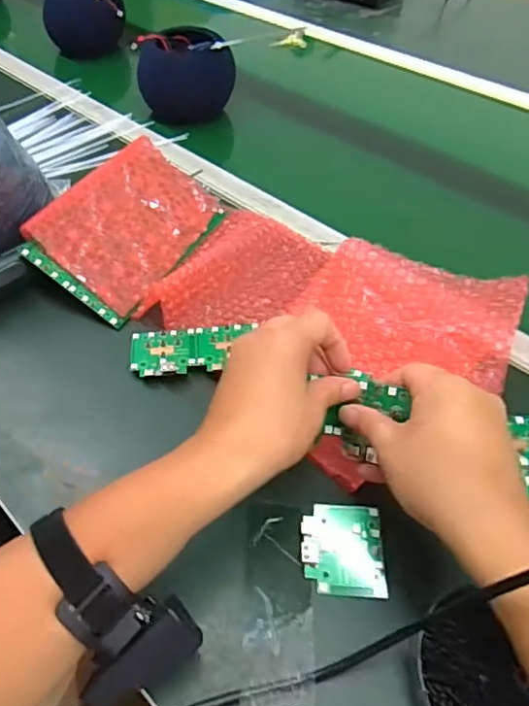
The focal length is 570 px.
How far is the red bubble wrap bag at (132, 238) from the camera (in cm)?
60.2
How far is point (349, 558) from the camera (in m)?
0.391
